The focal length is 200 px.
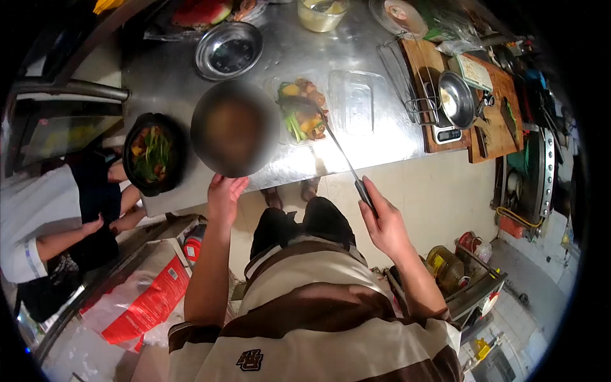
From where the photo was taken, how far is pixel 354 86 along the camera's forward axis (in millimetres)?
394

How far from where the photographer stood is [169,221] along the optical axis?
4.162ft

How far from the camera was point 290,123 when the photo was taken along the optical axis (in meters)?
0.391

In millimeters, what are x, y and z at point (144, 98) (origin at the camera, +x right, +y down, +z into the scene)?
(-412, -293, 394)

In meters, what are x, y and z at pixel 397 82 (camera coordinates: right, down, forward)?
(0.291, -0.315, 0.390)

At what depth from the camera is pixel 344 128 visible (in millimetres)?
429

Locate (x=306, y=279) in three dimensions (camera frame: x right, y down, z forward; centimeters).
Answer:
(3.0, 12.5, 29.0)

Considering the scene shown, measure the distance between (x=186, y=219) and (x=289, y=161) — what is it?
42.41 inches

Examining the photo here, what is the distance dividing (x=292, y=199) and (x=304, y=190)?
0.380ft

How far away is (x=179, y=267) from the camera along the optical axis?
0.864m

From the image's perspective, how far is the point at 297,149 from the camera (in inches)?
17.31

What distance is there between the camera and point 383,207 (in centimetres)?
29.7

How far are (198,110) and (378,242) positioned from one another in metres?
0.467

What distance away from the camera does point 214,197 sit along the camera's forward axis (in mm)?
396

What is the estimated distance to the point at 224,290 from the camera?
36.4 centimetres

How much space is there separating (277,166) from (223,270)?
265mm
